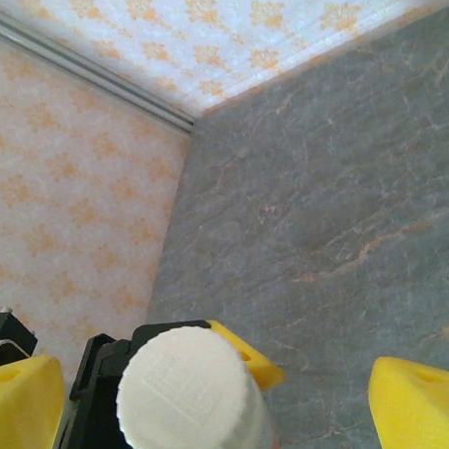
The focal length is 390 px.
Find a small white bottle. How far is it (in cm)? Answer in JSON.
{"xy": [193, 413], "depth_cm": 10.9}
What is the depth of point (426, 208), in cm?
36.9
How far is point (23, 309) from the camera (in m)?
0.674
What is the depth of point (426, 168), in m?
0.380
